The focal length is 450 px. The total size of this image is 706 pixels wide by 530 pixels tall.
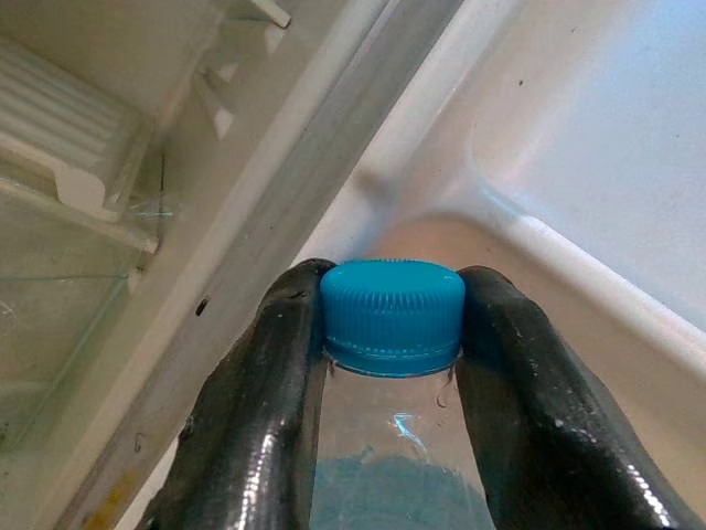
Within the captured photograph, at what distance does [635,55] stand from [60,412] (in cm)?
39.8

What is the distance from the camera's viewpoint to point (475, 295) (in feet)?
0.27

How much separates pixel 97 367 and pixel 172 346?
117 millimetres

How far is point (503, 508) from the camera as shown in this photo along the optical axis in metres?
0.07

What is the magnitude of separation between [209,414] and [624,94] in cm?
13.6

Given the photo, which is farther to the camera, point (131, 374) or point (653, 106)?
point (131, 374)

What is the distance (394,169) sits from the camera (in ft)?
0.32

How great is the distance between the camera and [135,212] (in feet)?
0.98

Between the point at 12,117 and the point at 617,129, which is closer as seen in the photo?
the point at 617,129

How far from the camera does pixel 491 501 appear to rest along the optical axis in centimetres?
7.4

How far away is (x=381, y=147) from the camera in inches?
3.81

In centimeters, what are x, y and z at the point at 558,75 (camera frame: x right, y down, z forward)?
(5.7, -5.0, 12.0)

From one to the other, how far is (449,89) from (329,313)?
0.06 m

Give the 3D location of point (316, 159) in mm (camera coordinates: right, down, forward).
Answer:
(-15, -41, 186)

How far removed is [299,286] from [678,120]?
0.12 meters

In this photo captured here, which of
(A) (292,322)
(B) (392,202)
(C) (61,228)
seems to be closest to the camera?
(A) (292,322)

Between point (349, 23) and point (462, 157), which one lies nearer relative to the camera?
point (462, 157)

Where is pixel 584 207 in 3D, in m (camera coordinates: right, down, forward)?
(0.065, -0.014, 0.123)

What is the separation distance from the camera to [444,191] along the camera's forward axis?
0.10 metres

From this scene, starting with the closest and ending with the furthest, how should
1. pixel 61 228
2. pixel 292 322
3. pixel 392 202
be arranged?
pixel 292 322, pixel 392 202, pixel 61 228

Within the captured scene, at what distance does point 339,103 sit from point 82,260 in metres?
0.23

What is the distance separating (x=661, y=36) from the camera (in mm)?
124

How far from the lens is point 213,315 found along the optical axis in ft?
0.68
